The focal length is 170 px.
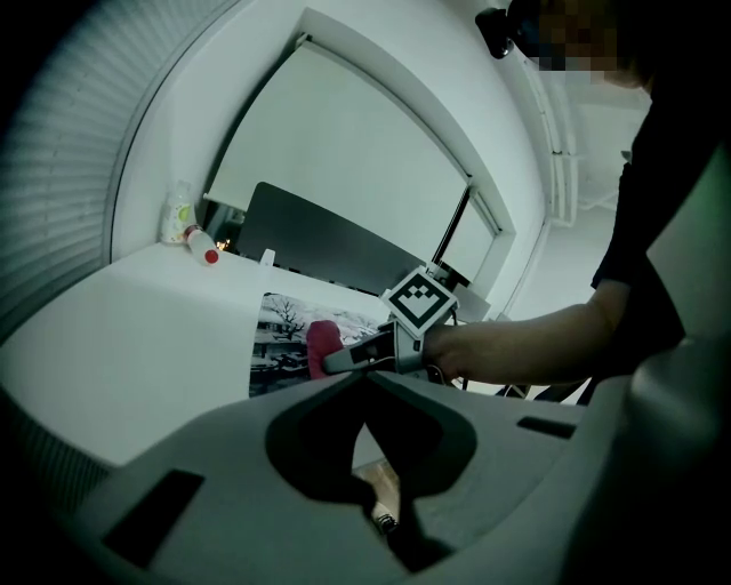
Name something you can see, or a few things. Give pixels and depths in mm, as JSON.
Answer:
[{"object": "cloth", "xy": [322, 346], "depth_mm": 238}]

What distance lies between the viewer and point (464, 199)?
116.6 cm

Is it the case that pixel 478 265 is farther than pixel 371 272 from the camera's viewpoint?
Yes

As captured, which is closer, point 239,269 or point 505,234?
point 239,269

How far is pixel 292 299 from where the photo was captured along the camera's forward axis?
414 mm

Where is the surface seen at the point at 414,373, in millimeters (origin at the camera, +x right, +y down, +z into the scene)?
(53, 91, 174)

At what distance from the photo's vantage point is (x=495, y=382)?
5.86 inches

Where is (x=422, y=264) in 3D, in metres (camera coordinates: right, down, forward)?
(0.283, -0.127, 0.833)

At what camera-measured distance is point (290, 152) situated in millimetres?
536

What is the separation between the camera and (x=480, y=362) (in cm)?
15.3

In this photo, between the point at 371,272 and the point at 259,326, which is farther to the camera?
the point at 371,272

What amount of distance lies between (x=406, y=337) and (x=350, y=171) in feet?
2.512

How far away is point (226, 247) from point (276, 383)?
74.9cm

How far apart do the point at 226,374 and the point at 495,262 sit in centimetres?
204.7

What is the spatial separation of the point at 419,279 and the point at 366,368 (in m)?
0.124

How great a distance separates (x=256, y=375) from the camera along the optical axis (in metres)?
0.185

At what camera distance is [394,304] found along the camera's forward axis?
195mm

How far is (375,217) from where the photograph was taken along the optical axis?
0.824 m
